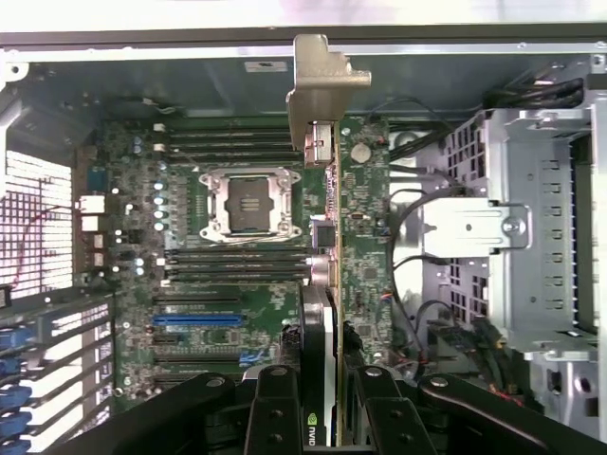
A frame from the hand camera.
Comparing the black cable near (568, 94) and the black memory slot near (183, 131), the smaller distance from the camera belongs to the black cable.
